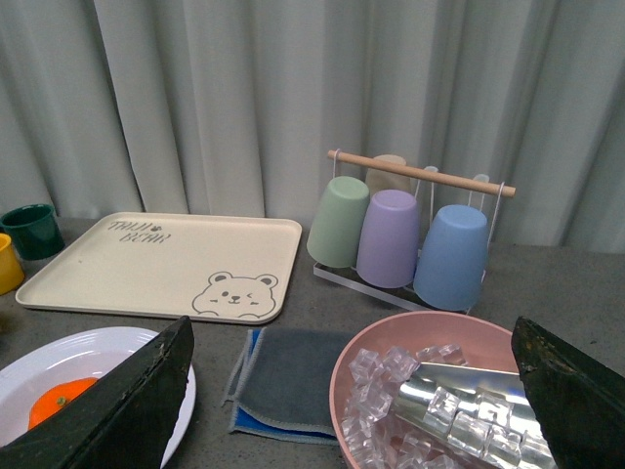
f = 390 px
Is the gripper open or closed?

Open

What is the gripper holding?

Nothing

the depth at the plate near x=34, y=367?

approx. 40.7 cm

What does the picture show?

A dark tabletop in front of a pale curtain holds a cream tray with a bear drawing, a rack of pastel cups, a folded dark cloth, a plate with a round orange item, and a pink bowl with ice-like clear pieces and a shiny metal cylinder.

